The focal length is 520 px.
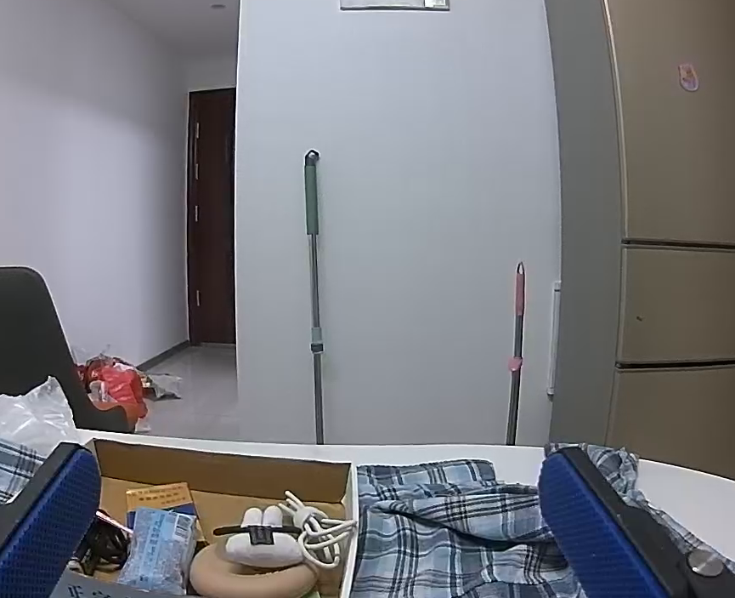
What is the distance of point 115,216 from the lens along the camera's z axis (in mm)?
3045

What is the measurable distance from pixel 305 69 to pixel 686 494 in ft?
4.72

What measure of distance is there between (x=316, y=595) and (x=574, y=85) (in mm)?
1304

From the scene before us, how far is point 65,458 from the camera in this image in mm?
91

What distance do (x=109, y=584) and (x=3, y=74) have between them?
2512 mm

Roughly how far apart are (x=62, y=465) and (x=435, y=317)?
4.698 ft

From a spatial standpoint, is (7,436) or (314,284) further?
(314,284)

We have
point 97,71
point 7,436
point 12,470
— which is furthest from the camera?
point 97,71

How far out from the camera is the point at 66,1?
86.62 inches

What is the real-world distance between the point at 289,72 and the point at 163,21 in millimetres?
2476

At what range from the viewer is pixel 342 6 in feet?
4.64

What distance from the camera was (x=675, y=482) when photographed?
44.1cm

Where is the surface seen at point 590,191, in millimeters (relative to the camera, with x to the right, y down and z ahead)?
(544, -256, 1170)

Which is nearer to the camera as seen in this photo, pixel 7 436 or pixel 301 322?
pixel 7 436

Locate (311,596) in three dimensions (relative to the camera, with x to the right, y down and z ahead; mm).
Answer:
(-30, 181, 280)

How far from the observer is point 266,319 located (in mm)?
1521

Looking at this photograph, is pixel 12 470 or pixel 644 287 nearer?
pixel 12 470

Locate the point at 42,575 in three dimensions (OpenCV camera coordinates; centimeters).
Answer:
(-5.8, 5.2, 7.2)

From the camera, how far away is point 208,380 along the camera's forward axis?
336.5 cm

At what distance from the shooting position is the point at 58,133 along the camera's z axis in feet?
7.72

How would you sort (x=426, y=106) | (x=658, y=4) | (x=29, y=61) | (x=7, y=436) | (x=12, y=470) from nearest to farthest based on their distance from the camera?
(x=12, y=470), (x=7, y=436), (x=658, y=4), (x=426, y=106), (x=29, y=61)

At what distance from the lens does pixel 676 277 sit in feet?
3.14

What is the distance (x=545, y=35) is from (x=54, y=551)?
5.492 ft
